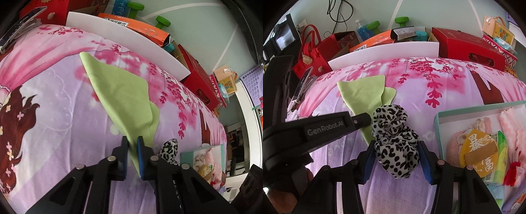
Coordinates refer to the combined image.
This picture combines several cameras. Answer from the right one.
[request] Do you know how wide the leopard scrunchie at pixel [394, 136] is, in centimeters?
[reply] 5 cm
[request] Give me the depth of the leopard scrunchie at pixel [394, 136]. (Unit: centimeters)
[reply] 12 cm
